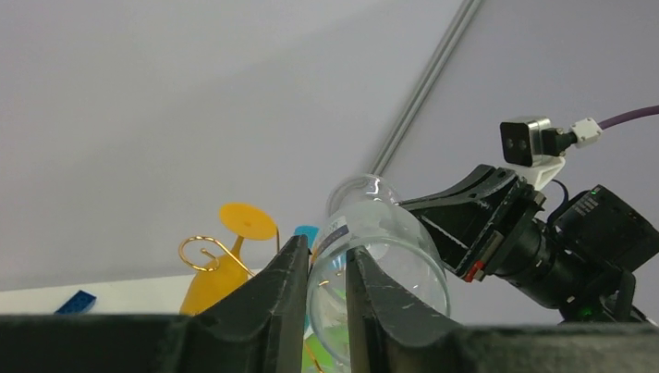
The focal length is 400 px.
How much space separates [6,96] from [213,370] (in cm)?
64.1

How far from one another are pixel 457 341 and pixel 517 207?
33.9cm

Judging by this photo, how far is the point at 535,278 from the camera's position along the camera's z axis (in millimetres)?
361

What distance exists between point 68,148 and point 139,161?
0.355 feet

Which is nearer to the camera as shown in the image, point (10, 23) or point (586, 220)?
point (586, 220)

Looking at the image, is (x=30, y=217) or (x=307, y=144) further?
(x=307, y=144)

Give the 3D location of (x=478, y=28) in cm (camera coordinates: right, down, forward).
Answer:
(34.3, -36.5, 93.2)

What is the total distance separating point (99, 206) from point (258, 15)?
0.423 metres

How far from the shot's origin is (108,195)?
0.675 meters

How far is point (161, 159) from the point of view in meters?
0.701

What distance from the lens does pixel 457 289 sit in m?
0.929

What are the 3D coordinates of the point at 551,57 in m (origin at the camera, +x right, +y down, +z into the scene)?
(0.451, -0.261, 0.818)

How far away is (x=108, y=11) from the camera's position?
1.751ft

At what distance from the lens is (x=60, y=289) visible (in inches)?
27.01

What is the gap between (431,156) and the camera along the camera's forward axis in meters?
0.995

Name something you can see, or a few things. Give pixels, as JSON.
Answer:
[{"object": "bowl", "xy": [384, 251]}]

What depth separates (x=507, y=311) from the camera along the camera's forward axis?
847 mm

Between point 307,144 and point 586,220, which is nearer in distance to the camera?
point 586,220
